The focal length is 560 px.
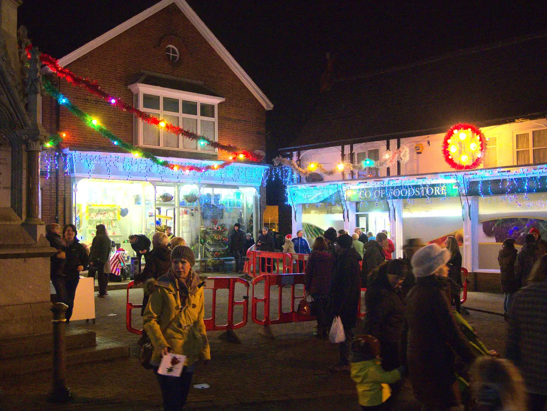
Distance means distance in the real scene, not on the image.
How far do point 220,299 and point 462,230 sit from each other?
873 cm

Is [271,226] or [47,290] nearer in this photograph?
[47,290]

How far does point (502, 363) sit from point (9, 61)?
7.96 m

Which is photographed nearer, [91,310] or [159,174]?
[91,310]

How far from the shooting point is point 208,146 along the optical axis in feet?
73.2

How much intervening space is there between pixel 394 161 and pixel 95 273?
35.8ft

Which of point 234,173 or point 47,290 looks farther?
point 234,173

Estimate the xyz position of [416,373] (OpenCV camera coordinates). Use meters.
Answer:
(1.09, 1.27, 4.21)

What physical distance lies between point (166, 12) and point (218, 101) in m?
3.89

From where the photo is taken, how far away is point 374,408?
4506mm

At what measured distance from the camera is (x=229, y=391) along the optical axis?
6768 millimetres

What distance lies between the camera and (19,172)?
8.40 m

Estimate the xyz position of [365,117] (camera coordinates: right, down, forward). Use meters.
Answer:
(3.59, -3.41, 21.58)

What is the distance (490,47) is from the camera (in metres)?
19.4

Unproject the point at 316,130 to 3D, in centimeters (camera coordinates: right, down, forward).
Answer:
(179, -314, 2327)

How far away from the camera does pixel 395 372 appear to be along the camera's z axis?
176 inches

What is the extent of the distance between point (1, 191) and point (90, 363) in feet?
9.34

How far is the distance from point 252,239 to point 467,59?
10.5m

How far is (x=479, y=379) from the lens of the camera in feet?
9.79

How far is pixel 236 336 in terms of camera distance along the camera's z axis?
9630 millimetres

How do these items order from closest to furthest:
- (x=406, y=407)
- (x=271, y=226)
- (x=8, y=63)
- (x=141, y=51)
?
(x=406, y=407) → (x=8, y=63) → (x=141, y=51) → (x=271, y=226)

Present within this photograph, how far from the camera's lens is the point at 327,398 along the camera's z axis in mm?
6560

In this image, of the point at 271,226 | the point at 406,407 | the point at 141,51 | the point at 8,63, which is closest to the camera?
the point at 406,407
